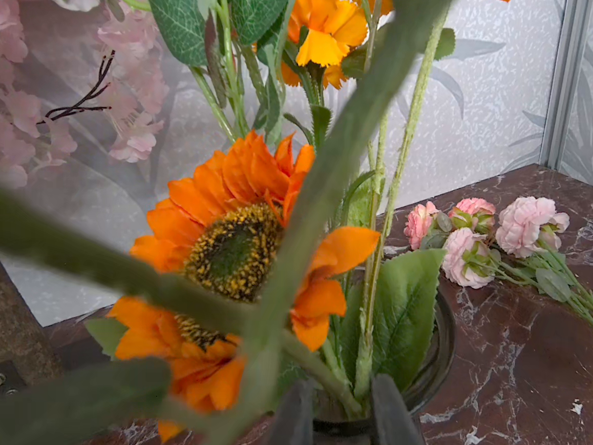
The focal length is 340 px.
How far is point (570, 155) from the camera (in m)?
0.77
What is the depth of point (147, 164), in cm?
48.9
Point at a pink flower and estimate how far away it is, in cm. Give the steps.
Pixel: (532, 221)
Edge pixels: (525, 256), (539, 198)
Span in pixels = sqrt((539 - 525)^2 + (256 - 198)^2) = 60 px
Real span ≈ 6.9 cm
Depth = focal length * real span / span in pixels = 340 * 6.9 / 60 = 39.1 cm
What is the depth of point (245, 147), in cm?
13.6
